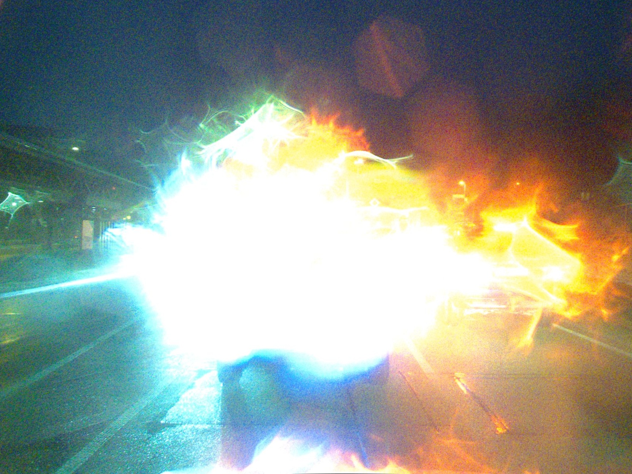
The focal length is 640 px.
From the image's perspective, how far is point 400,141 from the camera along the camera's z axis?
163 feet

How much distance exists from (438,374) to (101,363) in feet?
12.8

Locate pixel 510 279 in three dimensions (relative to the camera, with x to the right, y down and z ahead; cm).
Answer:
(313, 65, 1013)

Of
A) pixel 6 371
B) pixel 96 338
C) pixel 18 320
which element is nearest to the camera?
pixel 6 371

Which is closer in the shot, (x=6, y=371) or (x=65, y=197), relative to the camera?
(x=6, y=371)

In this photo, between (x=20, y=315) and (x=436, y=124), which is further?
(x=436, y=124)

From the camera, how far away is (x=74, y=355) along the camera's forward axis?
8.11m

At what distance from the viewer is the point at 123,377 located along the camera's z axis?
7030 millimetres

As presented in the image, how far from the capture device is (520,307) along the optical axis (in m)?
10.1

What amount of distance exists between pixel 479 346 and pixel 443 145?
137ft

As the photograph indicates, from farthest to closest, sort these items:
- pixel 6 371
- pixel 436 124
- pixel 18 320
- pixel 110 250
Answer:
pixel 436 124
pixel 110 250
pixel 18 320
pixel 6 371

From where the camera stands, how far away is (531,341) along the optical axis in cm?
964

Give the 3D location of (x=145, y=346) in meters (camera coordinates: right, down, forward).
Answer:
(-2.29, 1.40, 8.71)

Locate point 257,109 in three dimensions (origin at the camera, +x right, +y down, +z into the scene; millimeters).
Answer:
(-2170, -4563, 23957)

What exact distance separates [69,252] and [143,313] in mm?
13627

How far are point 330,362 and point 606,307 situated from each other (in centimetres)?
837

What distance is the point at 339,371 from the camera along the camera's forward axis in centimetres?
598

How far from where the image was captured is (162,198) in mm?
63362

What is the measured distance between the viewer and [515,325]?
1010cm

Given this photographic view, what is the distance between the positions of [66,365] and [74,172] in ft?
91.6

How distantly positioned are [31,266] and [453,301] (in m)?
15.4

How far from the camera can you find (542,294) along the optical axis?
33.2 ft

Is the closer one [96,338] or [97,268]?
[96,338]
